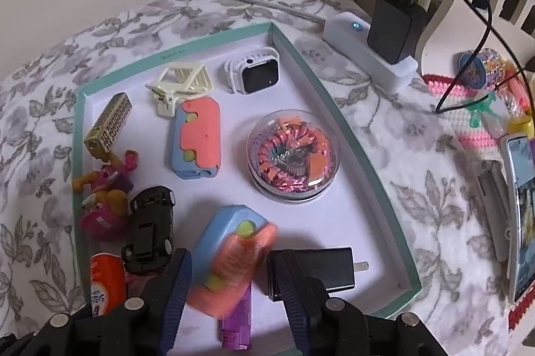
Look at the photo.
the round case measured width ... 66 mm
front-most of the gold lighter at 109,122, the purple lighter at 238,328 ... the purple lighter
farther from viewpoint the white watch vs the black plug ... the white watch
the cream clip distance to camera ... 214 mm
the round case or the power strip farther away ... the power strip
